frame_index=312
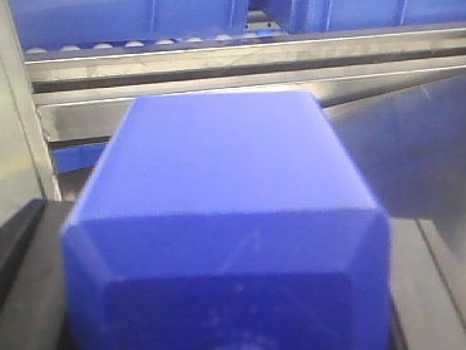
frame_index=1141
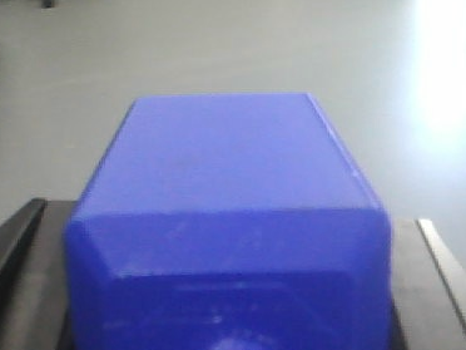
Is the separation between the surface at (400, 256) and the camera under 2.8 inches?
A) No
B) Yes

A

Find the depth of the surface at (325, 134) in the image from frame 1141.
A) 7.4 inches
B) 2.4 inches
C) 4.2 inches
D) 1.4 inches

C

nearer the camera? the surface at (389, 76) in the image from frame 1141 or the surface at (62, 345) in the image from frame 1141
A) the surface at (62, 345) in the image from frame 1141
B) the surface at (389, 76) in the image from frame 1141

A

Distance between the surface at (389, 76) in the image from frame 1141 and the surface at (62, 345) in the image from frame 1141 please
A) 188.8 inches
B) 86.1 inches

B

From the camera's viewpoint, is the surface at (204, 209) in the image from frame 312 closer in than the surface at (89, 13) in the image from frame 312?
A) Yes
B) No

A

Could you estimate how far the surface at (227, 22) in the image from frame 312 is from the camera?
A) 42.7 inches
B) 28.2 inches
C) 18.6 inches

B

